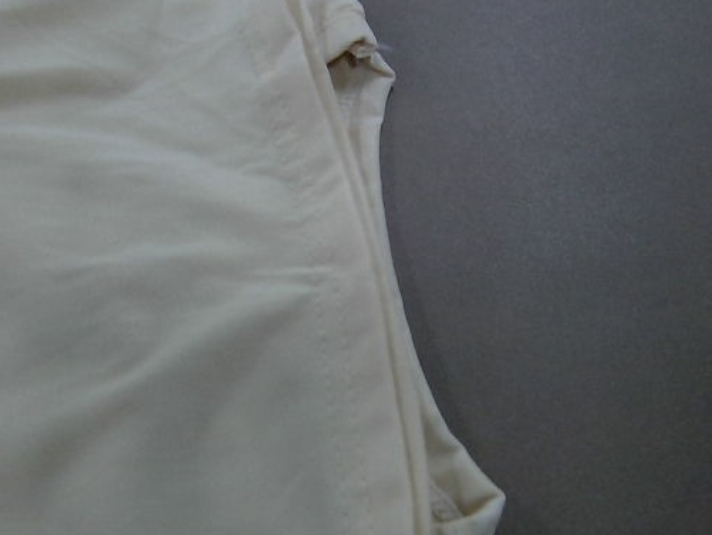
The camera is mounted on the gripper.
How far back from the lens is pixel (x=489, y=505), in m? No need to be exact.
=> 0.17m.
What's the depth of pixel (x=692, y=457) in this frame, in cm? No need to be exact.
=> 17cm.
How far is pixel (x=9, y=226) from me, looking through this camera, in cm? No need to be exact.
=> 21cm.
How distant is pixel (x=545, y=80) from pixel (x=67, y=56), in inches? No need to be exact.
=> 7in.
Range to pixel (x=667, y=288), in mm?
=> 192mm.
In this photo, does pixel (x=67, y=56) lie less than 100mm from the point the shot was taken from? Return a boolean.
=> False
